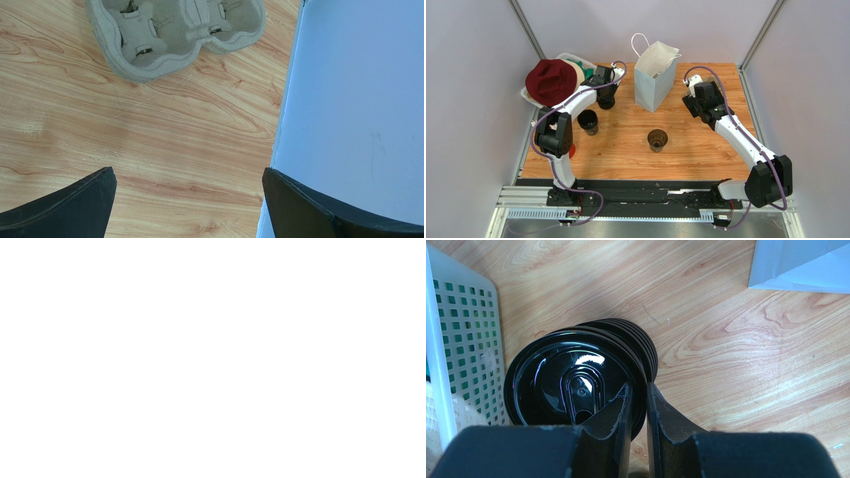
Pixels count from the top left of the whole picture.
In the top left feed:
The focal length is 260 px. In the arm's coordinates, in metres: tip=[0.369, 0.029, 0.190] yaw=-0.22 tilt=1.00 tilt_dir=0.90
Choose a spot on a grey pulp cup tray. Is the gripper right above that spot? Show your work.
Grey pulp cup tray: at (172, 30)
Where the gripper would land: (105, 156)
Gap right in the picture ≈ 0.060 m
Gap up in the picture ≈ 0.138 m
Picture right, in the arm's axes = (cos(yaw), sin(yaw)) = (cos(-0.22), sin(-0.22)) = (0.976, -0.218)
Picture up, in the arm's axes = (-sin(yaw), cos(yaw)) = (0.218, 0.976)
Move = gap right · picture right + gap up · picture up = 0.060 · (0.976, -0.218) + 0.138 · (0.218, 0.976) = (0.089, 0.122) m
Target = tip + move = (0.369, 0.029) + (0.089, 0.122) = (0.458, 0.151) m
Distance to move = √(0.089² + 0.122²) = 0.151 m
Lined up (within 0.02 m)? 0.151 ≥ 0.02, so no
